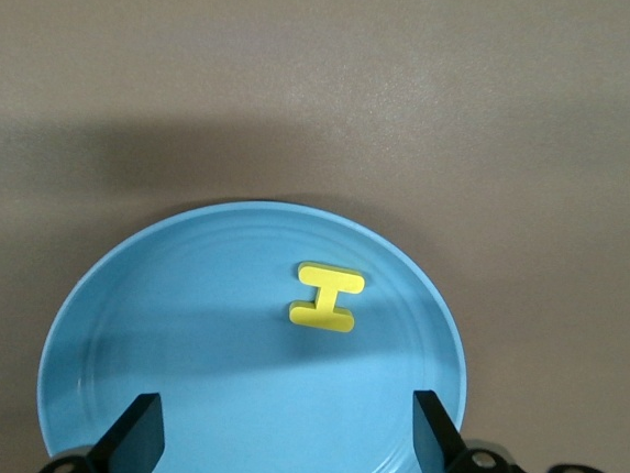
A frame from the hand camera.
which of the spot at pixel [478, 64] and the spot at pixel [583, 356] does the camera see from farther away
The spot at pixel [583, 356] is the more distant one.
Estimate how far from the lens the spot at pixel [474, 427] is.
235 millimetres.
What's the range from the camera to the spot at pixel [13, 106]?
Approximately 181 millimetres.
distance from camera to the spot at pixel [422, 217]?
It's roughly 206 millimetres from the lens.
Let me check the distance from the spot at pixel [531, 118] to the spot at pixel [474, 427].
Close to 167 millimetres.
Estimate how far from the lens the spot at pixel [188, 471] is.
Close to 221 millimetres.
